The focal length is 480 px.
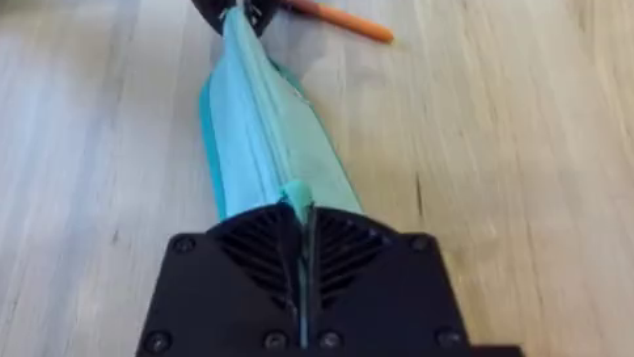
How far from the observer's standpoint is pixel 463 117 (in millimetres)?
350

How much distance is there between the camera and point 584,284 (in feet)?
0.96

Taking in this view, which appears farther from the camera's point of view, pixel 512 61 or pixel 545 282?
pixel 512 61

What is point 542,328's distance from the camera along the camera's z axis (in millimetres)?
285

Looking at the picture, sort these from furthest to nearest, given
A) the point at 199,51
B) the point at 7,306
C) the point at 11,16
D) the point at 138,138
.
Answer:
the point at 11,16 > the point at 199,51 > the point at 138,138 > the point at 7,306

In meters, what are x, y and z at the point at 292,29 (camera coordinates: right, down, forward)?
(-0.021, -0.125, 0.401)

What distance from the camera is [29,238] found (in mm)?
339

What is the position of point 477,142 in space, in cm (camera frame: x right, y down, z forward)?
(11.2, -2.5, 34.1)

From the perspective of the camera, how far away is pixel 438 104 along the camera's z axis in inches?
14.06

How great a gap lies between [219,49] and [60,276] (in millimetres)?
213

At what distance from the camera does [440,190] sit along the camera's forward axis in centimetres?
32.7

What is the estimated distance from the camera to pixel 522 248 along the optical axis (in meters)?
0.31

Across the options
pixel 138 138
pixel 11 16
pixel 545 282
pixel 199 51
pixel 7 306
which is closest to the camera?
pixel 545 282

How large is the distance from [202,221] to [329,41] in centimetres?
17.8

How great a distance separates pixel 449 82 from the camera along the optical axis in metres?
0.36

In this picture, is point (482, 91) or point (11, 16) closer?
point (482, 91)

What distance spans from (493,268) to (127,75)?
1.040 feet

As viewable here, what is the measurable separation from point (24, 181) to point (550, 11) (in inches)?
17.05

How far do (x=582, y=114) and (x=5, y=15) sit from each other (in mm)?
503

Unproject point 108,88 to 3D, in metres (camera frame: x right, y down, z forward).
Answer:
(-0.174, -0.075, 0.391)

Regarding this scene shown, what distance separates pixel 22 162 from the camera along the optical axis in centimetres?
36.7

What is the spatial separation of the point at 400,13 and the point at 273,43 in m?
0.11

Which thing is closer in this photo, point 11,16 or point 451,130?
point 451,130
